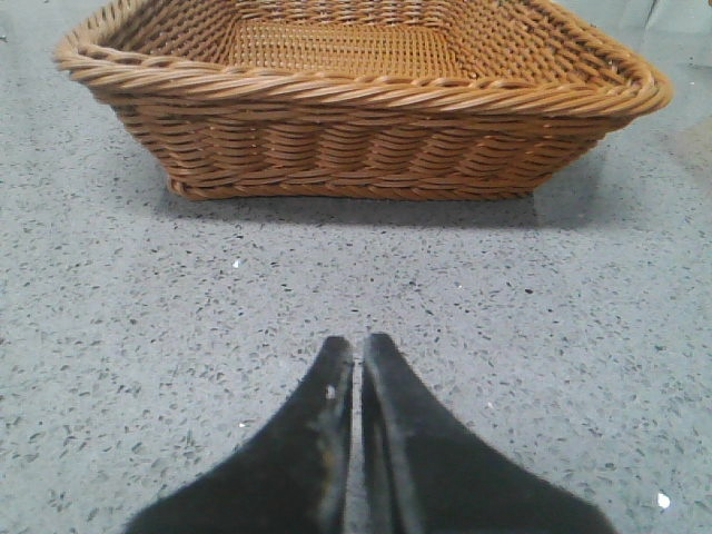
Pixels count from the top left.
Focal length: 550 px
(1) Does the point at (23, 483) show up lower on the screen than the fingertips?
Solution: yes
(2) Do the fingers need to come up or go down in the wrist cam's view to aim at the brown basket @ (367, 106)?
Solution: up
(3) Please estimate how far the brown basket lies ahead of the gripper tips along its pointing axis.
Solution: about 4.0 inches
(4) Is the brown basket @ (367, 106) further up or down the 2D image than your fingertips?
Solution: up
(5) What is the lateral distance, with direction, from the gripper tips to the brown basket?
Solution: 0.2 inches to the right
